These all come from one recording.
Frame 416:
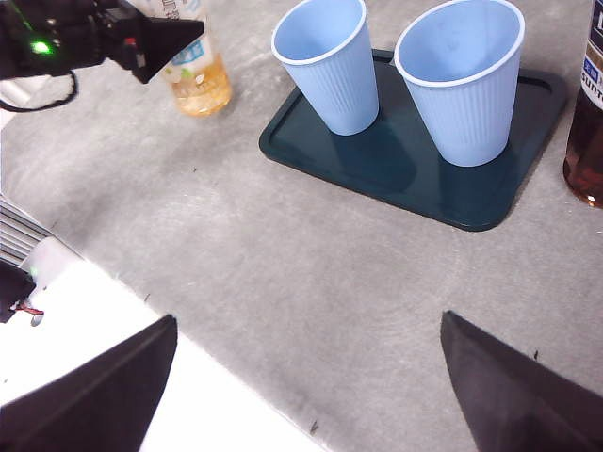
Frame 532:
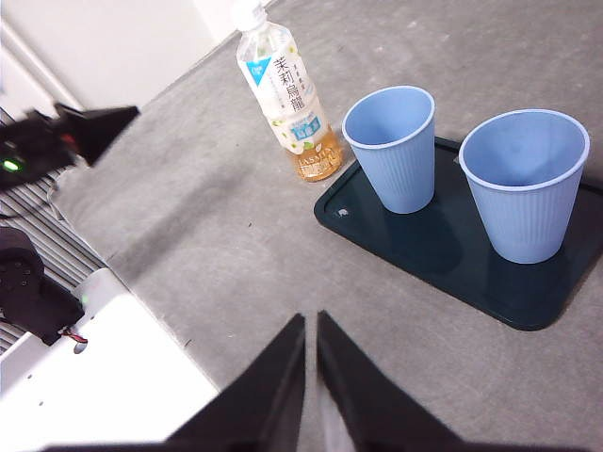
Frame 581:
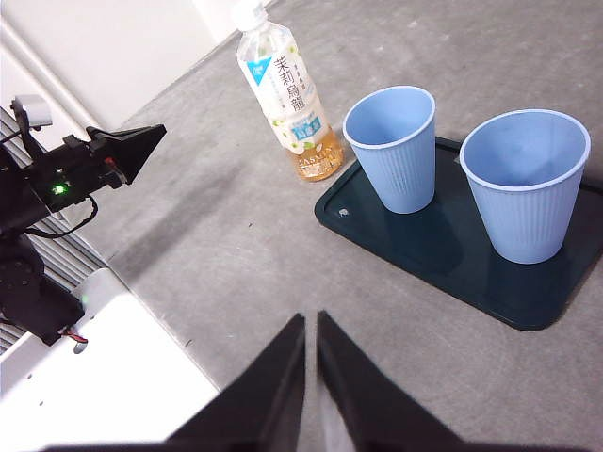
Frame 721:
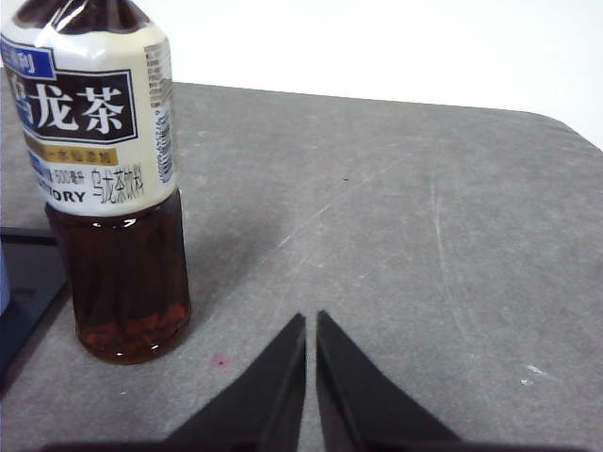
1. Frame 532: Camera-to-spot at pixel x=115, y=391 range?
433 mm
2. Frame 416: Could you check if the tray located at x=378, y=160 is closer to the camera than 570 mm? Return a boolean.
true
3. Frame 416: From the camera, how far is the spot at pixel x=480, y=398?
99 mm
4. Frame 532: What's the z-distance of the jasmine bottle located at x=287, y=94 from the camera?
425 mm
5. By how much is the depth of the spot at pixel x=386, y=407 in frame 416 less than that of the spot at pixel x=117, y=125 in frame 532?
128 mm
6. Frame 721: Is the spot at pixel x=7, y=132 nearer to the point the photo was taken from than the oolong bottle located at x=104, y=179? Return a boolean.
false
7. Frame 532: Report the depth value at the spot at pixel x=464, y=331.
349 mm
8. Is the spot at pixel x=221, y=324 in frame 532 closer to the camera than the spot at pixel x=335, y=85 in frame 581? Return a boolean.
true
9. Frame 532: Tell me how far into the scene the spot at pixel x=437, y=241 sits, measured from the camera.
407 mm
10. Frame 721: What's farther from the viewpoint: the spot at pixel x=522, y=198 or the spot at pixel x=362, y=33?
the spot at pixel x=362, y=33
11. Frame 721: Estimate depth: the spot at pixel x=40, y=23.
150 mm
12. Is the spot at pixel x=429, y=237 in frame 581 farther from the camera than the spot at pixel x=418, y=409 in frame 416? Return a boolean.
true
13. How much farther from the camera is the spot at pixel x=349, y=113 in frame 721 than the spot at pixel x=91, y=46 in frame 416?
300 mm
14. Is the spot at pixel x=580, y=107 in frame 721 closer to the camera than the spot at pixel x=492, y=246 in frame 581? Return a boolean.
false
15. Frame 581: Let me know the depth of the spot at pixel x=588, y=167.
403 mm
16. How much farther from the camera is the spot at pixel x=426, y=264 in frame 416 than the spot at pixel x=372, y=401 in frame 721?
260 mm
